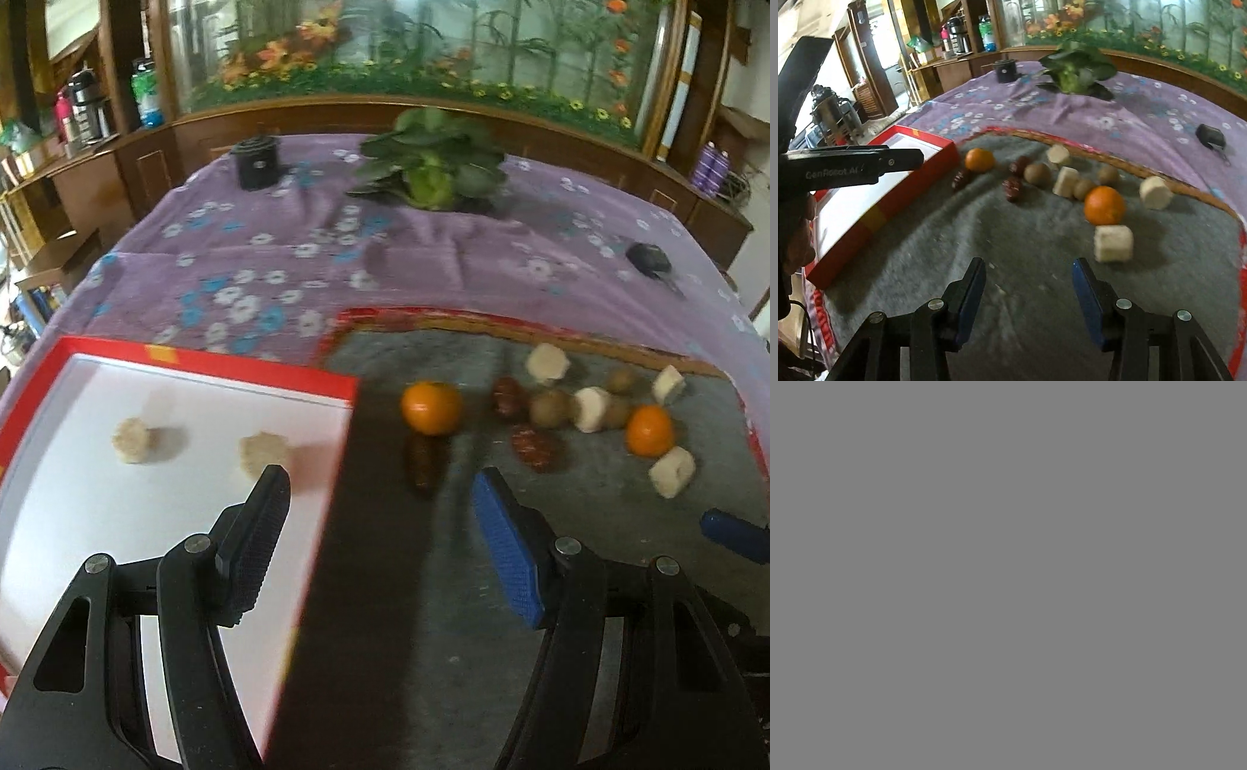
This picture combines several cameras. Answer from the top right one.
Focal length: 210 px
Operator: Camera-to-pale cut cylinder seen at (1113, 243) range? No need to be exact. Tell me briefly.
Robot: 14 centimetres or so.
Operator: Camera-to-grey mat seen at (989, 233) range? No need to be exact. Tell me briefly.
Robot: 19 centimetres or so.
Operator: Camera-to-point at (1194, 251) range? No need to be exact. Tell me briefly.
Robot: 13 centimetres or so.
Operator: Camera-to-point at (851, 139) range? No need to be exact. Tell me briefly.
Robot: 267 centimetres or so.
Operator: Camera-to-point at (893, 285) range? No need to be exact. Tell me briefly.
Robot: 16 centimetres or so.
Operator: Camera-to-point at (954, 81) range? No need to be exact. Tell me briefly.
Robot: 155 centimetres or so.
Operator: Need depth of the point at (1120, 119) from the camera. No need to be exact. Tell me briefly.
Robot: About 28 centimetres.
